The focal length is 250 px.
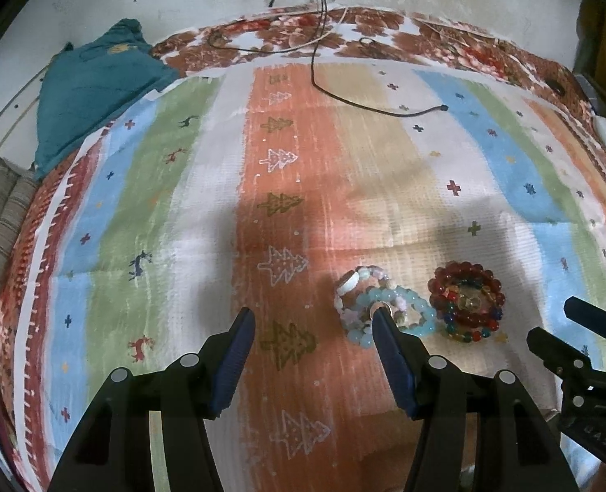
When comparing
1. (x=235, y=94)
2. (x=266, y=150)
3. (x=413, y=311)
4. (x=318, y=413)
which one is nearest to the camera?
(x=318, y=413)

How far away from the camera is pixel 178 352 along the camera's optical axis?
0.579ft

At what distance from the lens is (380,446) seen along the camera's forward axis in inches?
5.37

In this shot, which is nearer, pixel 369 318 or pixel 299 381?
pixel 299 381

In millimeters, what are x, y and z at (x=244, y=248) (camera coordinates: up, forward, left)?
(-2, 218, 51)

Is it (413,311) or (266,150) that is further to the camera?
(266,150)

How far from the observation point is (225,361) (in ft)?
0.258

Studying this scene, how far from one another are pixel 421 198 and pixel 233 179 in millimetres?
197

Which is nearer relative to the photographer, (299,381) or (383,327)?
(383,327)

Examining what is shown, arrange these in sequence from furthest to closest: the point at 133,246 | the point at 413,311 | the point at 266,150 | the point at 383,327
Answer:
the point at 266,150 → the point at 133,246 → the point at 413,311 → the point at 383,327

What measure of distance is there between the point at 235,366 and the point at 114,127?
0.489 m

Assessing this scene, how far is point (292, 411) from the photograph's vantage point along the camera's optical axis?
151mm

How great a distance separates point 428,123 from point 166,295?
1.253ft

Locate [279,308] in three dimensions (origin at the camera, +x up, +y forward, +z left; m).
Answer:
(-0.049, 0.193, 0.018)

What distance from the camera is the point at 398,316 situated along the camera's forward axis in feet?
0.607

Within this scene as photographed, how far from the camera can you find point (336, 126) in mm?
294

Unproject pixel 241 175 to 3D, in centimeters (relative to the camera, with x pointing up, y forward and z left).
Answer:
(7.6, 26.0, 6.7)

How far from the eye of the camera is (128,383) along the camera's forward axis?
0.059 metres

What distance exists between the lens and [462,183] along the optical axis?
242mm

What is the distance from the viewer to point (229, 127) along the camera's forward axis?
30.5 cm

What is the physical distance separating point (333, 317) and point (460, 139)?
0.298 meters

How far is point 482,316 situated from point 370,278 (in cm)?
11.1

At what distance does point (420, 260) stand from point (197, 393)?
0.659 ft
